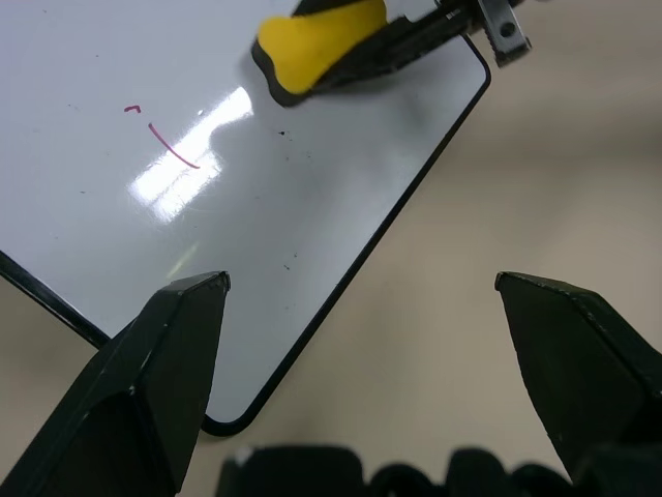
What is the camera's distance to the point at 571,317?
7.4 cm

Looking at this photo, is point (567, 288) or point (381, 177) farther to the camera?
point (381, 177)

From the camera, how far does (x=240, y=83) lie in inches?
6.81

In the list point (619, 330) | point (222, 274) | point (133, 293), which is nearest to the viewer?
point (619, 330)

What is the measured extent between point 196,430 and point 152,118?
0.384 feet

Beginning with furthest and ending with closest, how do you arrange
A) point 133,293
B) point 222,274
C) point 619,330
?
point 133,293 → point 222,274 → point 619,330

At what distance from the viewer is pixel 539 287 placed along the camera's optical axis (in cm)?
8.5

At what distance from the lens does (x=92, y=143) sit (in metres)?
0.137

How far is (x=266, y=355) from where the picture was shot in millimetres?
156

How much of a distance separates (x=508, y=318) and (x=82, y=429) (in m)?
0.090

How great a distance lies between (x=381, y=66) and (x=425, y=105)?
0.049m

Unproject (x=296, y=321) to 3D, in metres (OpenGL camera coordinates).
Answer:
(-0.014, -0.029, -0.167)

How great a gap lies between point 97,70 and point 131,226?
2.23 inches

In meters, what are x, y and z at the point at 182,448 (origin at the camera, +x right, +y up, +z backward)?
(-0.026, -0.035, -0.071)

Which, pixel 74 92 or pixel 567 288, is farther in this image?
pixel 74 92

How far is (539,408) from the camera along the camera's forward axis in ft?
0.275

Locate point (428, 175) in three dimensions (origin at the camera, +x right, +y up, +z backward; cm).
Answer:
(5.4, 4.1, -22.4)

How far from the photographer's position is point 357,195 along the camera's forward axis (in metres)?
0.194

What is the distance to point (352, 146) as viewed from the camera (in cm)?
19.7

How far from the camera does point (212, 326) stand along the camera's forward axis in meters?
0.092

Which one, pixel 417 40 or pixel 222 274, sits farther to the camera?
pixel 417 40

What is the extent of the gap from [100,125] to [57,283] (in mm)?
55

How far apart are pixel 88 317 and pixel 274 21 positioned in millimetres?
140
